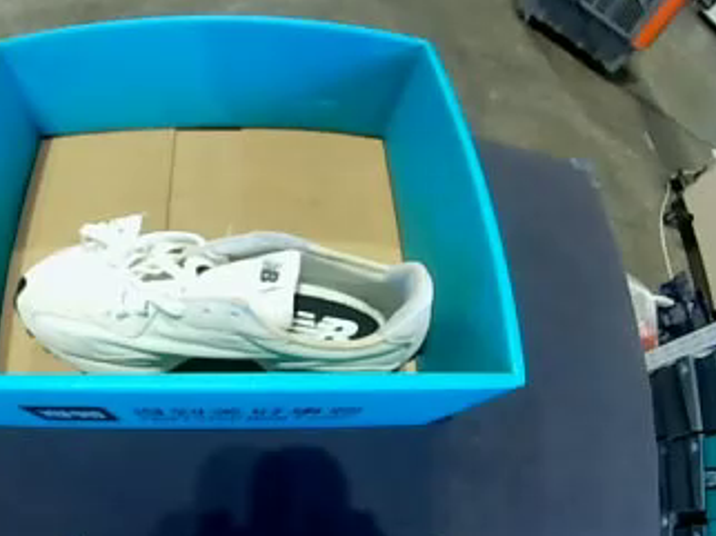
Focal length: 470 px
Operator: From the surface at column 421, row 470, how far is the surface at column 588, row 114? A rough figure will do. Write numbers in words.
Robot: Two thousand four hundred nineteen millimetres
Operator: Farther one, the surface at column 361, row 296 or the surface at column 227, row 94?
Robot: The surface at column 227, row 94
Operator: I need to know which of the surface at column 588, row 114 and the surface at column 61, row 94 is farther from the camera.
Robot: The surface at column 588, row 114
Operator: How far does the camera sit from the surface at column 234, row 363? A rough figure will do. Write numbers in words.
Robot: Two hundred ninety-three millimetres
